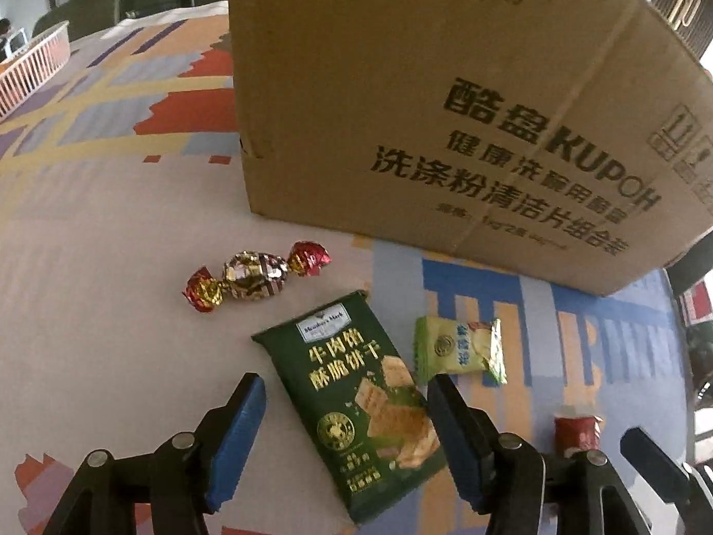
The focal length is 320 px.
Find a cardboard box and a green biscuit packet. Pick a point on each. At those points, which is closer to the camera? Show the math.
Cardboard box: at (499, 107), depth: about 7.4 cm
Green biscuit packet: at (359, 405), depth: about 11.4 cm
Depths: 7.4 < 11.4
Closer to the camera: cardboard box
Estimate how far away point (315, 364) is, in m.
0.12
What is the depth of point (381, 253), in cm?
15.4
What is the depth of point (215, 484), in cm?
6.1
